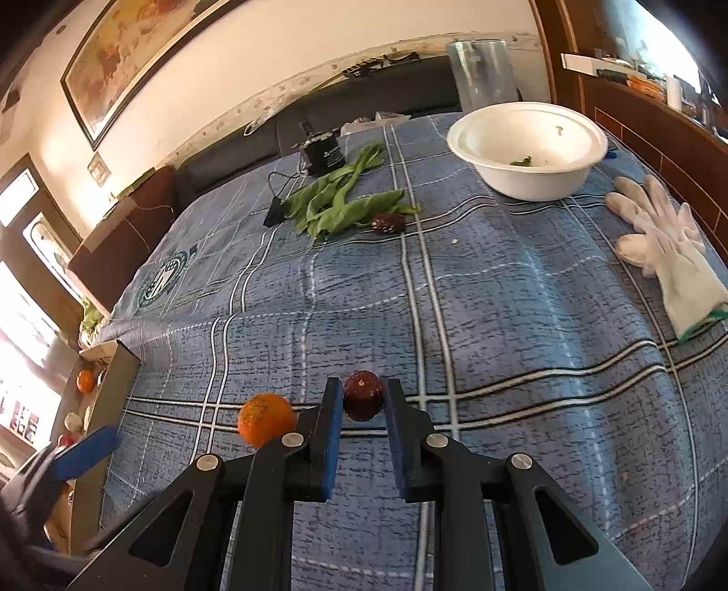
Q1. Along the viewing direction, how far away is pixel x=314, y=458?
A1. around 73 mm

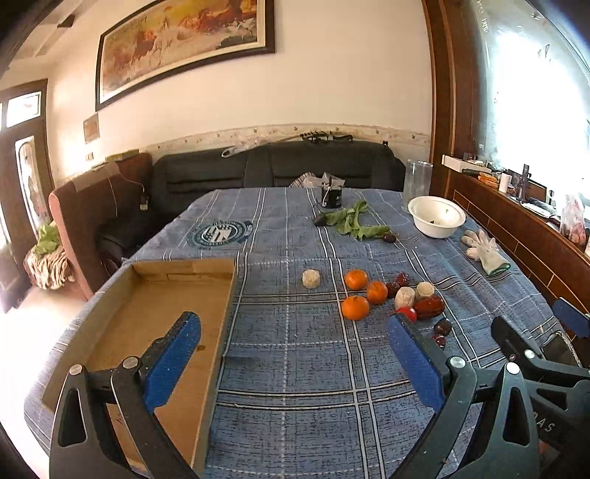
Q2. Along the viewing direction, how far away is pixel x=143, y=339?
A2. around 233 mm

